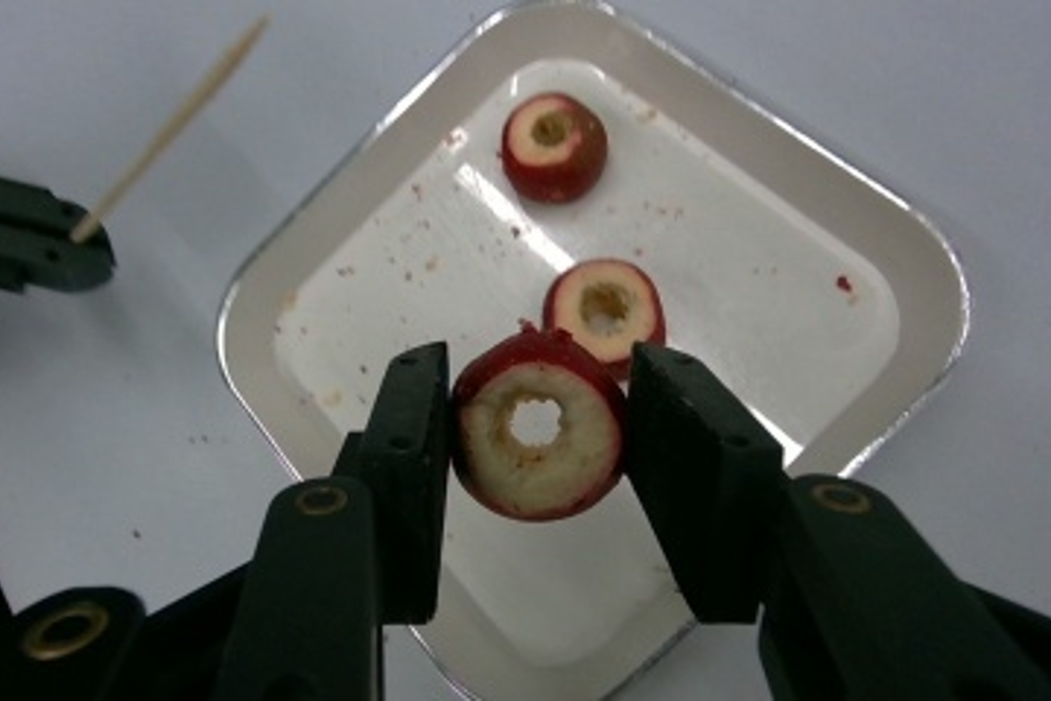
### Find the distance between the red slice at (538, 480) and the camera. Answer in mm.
Roughly 83 millimeters from the viewpoint.

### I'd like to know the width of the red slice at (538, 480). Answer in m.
It's about 0.021 meters across.

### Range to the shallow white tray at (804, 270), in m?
Around 0.159 meters.

